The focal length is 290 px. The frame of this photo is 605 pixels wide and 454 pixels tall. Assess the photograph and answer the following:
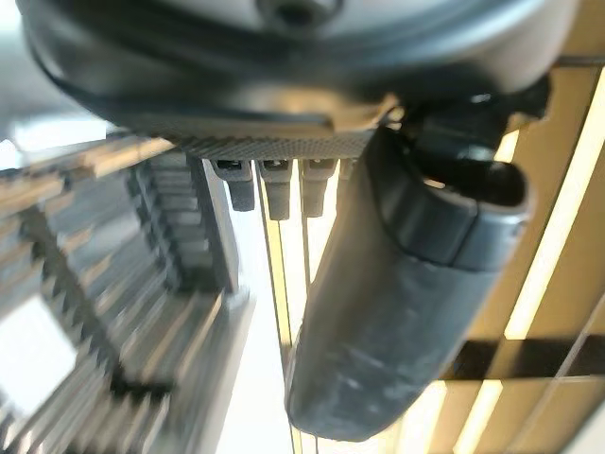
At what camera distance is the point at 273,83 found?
0.154ft

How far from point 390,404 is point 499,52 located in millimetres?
69

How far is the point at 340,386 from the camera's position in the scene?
64mm

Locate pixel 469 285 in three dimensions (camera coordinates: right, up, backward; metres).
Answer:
(0.026, -0.007, -0.048)

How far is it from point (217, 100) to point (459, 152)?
44 millimetres

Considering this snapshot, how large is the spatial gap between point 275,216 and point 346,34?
0.134 m

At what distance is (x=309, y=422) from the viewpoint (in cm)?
7.5

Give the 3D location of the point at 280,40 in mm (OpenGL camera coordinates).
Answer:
(-5, 29, -41)

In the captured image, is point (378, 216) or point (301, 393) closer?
point (378, 216)

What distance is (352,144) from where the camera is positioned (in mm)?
74

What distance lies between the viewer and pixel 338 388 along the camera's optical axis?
0.065 m

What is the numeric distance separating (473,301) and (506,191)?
0.020m

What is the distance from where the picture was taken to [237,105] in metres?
0.052

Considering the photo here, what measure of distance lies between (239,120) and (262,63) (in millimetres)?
14

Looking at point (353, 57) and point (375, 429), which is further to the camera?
point (375, 429)

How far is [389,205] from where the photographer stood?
47 millimetres

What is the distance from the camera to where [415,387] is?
61mm

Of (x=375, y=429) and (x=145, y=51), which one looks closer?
(x=145, y=51)

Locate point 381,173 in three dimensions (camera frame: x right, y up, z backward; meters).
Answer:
(0.011, 0.011, -0.049)

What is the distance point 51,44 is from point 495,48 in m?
0.068

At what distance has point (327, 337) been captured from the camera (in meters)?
0.061
